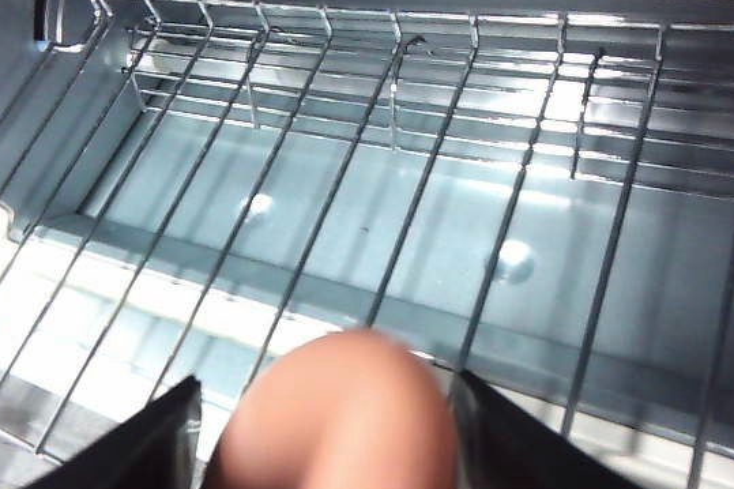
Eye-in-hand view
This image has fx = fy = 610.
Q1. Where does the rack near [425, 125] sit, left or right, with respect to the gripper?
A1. right

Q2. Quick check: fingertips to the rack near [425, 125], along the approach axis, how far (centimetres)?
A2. 13.5 cm

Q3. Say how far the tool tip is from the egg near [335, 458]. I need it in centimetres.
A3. 2.8 cm

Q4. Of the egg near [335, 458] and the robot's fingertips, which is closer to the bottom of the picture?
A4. the egg near [335, 458]

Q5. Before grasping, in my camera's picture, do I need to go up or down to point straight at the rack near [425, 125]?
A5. up

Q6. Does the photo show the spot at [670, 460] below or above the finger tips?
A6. below

